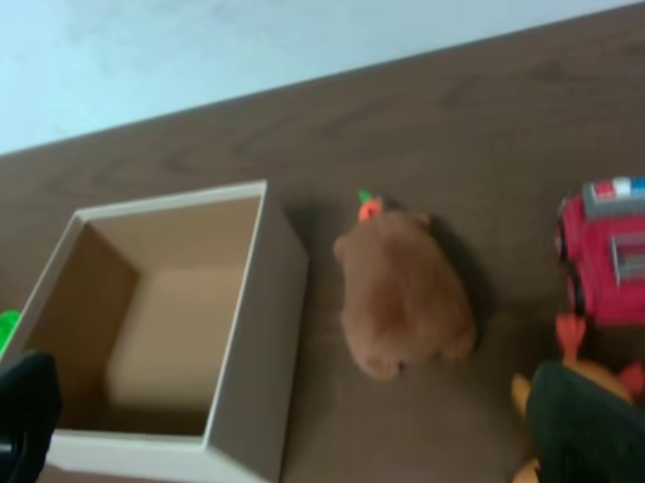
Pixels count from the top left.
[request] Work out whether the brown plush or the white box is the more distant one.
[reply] the white box
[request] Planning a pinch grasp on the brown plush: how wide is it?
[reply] ~7.4 centimeters
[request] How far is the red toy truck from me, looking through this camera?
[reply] ~26.3 centimeters
